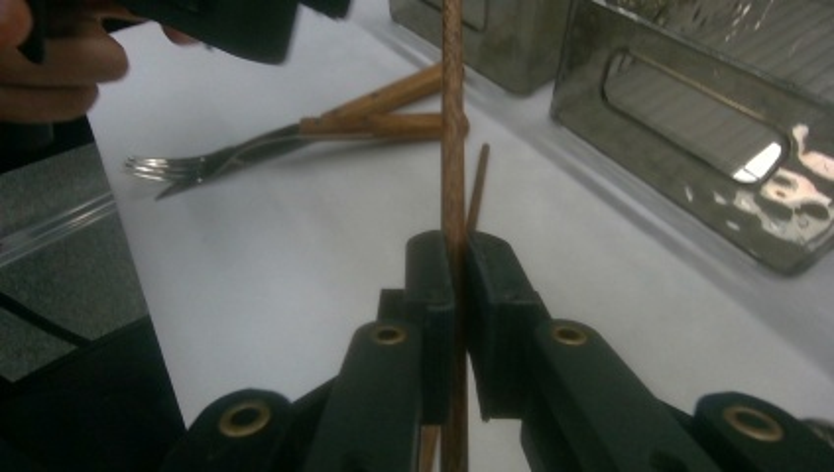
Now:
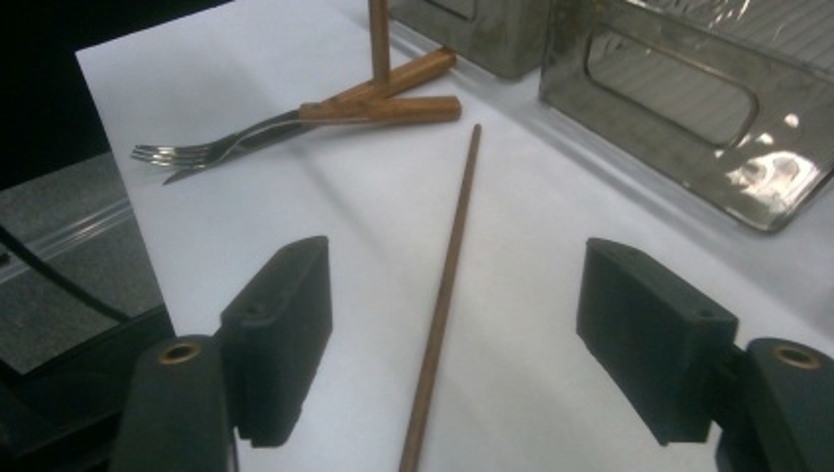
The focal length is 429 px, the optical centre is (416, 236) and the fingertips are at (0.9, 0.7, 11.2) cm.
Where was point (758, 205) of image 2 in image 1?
[780, 246]
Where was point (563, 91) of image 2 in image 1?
[575, 110]
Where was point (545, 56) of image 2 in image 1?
[559, 73]
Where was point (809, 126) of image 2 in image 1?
out of view
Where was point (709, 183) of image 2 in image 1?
[728, 220]
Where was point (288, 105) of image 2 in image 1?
[286, 118]
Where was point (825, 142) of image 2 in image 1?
out of view
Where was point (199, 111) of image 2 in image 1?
[193, 119]
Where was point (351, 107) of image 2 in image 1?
[353, 121]
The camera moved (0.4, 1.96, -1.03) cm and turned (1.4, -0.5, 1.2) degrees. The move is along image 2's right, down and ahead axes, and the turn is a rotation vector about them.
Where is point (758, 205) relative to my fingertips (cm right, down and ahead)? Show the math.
Same point in image 1: (780, 246)
Lens distortion: small
With the camera's turn undone = (780, 246) rotated by (-1.4, 0.5, -1.2) degrees = (787, 249)
Parallax in y = 249 − 205 = 44 px
Pixels from centre = 249 − 236 = 13 px
Depth = (focal length × move down − pixels from centre × move ahead) / parallax = (429 × 1.96 − 13 × (-1.03)) / 44 = (840.84 − (-13.39)) / 44 = 854.23 / 44 = 19.4 cm
Right of the camera = (x − centre x) × depth / focal length = (758 − 416) × 19.4 / 429 = 15.5 cm
Down from the camera = (y − centre y) × depth / focal length = (205 − 236) × 19.4 / 429 = -1.4 cm
From the fingertips = (right, down, depth) − fingertips = (15.5, -1.4, 19.4) − (0.9, 0.7, 11.2) = (14.6, -2.1, 8.2) cm
Would closing now pinch that exact spot? no
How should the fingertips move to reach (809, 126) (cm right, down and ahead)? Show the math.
Same point in image 1: out of view, so can't triangulate
Estimated depth ≈ 15.7 cm
Right of the camera = (x − centre x) × depth / focal length = (809 − 416) × 15.7 / 429 = 14.4 cm
Down from the camera = (y − centre y) × depth / focal length = (126 − 236) × 15.7 / 429 = -4.0 cm
From the fingertips = (right, down, depth) − fingertips = (14.4, -4.0, 15.7) − (0.9, 0.7, 11.2) = (13.5, -4.7, 4.5) cm
Would closing now pinch that exact spot? no
